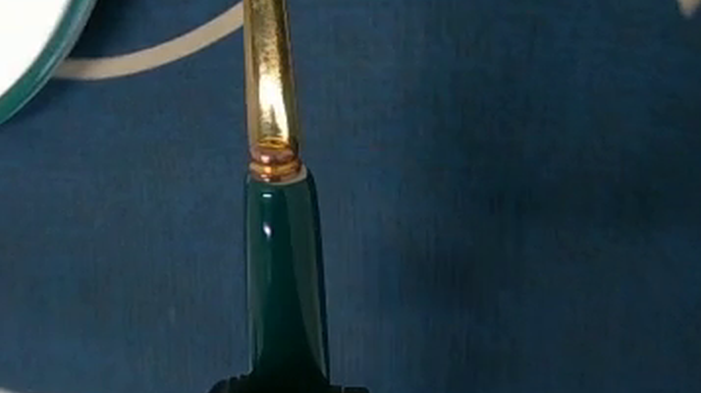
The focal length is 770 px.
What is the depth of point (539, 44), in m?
0.15
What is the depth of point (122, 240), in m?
0.20
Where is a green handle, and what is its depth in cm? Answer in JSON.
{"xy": [281, 211], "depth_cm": 12.0}
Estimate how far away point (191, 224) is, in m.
0.19
